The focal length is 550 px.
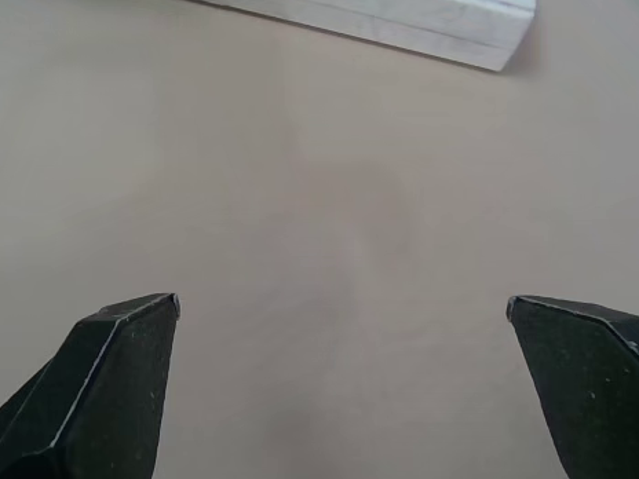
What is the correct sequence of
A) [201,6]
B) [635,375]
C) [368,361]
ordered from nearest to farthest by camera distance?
[635,375]
[368,361]
[201,6]

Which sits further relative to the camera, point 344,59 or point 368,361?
point 344,59

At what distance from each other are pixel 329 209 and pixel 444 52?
0.356 feet

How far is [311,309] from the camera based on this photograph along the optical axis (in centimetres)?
18.7

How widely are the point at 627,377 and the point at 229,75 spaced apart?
7.97 inches

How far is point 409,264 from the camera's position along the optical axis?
20.4 centimetres

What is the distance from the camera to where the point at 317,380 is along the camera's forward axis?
173mm

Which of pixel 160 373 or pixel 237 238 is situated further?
pixel 237 238

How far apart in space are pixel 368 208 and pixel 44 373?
6.30 inches

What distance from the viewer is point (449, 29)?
25.2 centimetres

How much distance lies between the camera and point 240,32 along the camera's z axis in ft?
0.812

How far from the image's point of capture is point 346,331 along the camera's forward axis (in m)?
0.186

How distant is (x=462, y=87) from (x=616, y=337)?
210 millimetres

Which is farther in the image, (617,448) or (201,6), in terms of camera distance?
(201,6)

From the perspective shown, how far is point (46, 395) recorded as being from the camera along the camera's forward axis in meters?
0.062

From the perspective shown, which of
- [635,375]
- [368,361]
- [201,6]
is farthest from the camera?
[201,6]

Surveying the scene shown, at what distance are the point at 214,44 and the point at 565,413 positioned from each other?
0.211m

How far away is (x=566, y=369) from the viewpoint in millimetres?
84

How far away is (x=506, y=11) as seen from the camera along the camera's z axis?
24.4 cm

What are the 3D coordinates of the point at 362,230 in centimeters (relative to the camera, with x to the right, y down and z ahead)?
(1.6, -0.3, 20.6)

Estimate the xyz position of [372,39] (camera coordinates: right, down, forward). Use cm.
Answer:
(2.5, -9.4, 25.9)

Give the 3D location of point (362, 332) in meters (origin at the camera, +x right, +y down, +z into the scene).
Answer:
(0.015, 0.032, 0.187)

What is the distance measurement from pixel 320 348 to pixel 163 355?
90 mm
